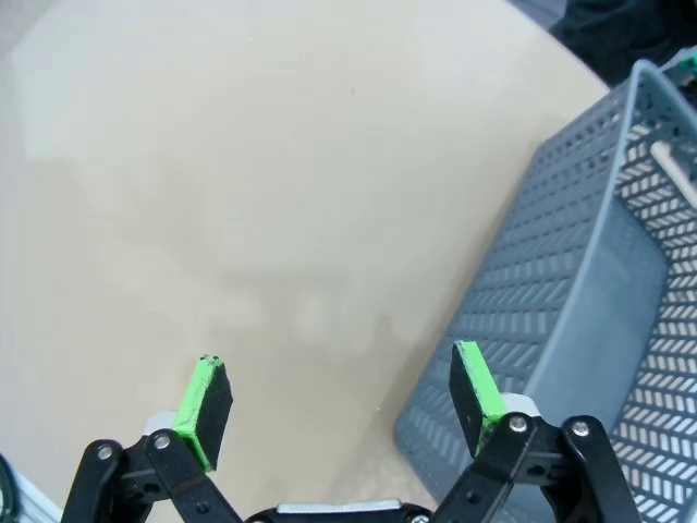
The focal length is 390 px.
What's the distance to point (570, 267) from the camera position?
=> Close to 16.5 centimetres.
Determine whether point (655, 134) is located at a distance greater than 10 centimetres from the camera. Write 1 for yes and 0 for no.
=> 1
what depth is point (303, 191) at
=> Roughly 26.0 centimetres from the viewpoint.
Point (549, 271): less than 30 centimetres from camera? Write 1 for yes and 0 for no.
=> 1
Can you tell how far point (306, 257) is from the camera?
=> Looks like 25.7 centimetres.
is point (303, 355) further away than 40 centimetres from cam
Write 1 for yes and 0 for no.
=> 0
